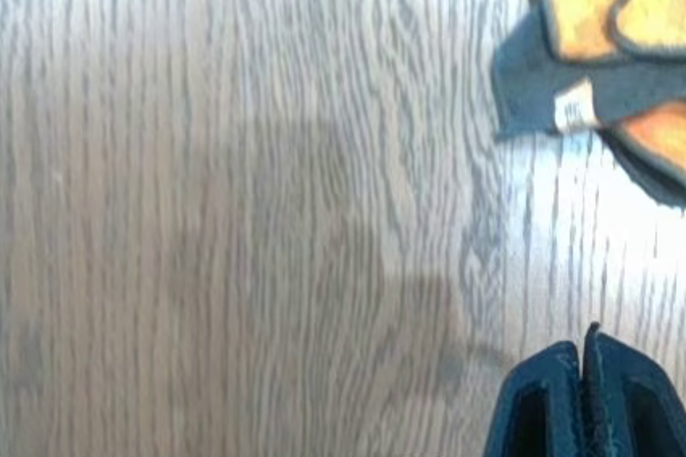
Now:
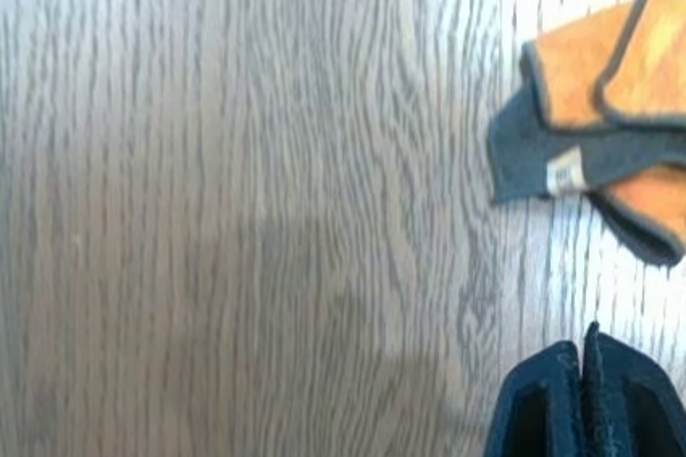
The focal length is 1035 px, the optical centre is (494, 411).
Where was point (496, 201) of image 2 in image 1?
[501, 136]
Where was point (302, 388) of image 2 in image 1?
[297, 334]
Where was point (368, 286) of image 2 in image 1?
[366, 226]
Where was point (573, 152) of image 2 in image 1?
[583, 85]
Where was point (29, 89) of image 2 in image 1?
[2, 14]
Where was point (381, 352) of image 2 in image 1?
[380, 297]
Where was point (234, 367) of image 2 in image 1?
[226, 312]
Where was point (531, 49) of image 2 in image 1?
out of view
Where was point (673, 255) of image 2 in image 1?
out of view
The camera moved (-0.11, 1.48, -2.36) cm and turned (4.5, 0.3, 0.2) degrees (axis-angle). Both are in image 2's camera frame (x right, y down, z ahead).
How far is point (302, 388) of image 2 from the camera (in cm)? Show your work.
Same point in image 1: (297, 334)
Lens distortion: small
Without the rotation = (297, 334) rotated by (-4.5, -0.3, -0.2) degrees = (292, 416)
Shift in y = 416 - 388 = 28 px
Pixels from centre = 416 - 411 = 5 px
Depth = (focal length · move down - pixels from centre · move ahead) / shift = (1035 · 1.48 - 5 · (-2.36)) / 28 = (1531.8 - (-11.8)) / 28 = 1543.6 / 28 = 55.1 cm
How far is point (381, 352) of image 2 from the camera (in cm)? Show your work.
Same point in image 1: (380, 297)
Lens distortion: small
Without the rotation = (380, 297) rotated by (-4.5, -0.3, -0.2) degrees = (375, 379)
Shift in y = 379 - 352 = 27 px
Pixels from centre = 379 - 411 = -32 px
Depth = (focal length · move down - pixels from centre · move ahead) / shift = (1035 · 1.48 - (-32) · (-2.36)) / 27 = (1531.8 - 75.52) / 27 = 1456.28 / 27 = 53.9 cm
